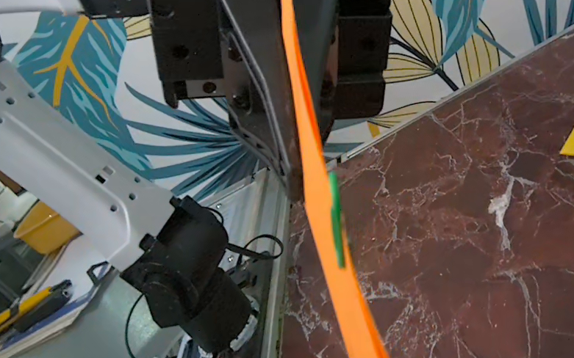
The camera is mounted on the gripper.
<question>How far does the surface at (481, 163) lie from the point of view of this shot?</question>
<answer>0.522 m</answer>
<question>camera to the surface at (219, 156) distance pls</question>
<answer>0.838 m</answer>
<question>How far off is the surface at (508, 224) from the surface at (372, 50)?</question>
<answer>0.292 m</answer>
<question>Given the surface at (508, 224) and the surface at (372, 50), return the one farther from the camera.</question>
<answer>the surface at (508, 224)</answer>
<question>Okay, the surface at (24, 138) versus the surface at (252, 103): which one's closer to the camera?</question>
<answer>the surface at (252, 103)</answer>
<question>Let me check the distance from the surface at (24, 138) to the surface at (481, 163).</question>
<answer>0.430 m</answer>
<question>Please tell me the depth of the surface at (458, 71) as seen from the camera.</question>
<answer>0.720 m</answer>
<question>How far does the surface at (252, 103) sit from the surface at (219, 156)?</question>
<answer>0.643 m</answer>
